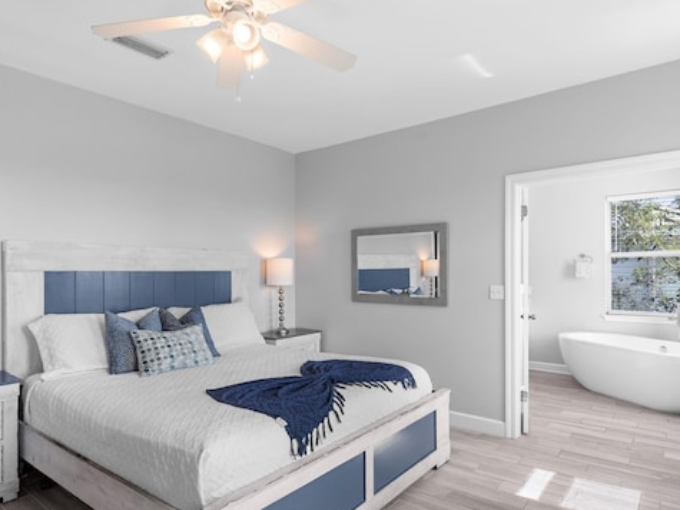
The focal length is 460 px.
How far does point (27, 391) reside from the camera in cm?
265

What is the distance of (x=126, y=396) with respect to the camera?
2.28 m

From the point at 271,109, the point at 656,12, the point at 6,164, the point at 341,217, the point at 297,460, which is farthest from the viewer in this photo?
the point at 341,217

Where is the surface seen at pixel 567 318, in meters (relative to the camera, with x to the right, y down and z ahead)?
(2.78, 0.79, 5.75)

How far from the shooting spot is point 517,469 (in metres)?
3.04

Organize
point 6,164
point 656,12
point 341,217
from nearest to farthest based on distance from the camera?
point 656,12 → point 6,164 → point 341,217

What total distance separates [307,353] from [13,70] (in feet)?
9.01

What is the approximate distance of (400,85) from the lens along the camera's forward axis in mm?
3373

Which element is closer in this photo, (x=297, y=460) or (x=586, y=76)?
(x=297, y=460)

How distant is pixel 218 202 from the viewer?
429cm

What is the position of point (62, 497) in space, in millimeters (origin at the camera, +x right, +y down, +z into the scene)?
(-1626, 1420, 2603)

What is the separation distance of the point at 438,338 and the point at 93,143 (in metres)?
3.17

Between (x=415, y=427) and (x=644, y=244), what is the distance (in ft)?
13.8

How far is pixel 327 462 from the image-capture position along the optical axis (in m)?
2.05

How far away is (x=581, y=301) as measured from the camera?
5.67 m

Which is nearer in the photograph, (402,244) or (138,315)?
(138,315)

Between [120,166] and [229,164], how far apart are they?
1.10 meters

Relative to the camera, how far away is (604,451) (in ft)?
10.9

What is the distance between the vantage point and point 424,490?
2739 millimetres

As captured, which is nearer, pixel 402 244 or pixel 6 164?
pixel 6 164

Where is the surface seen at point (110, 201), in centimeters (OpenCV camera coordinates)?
(-175, -41, 348)

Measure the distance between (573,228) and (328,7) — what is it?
457cm

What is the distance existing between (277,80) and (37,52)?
1.47 meters
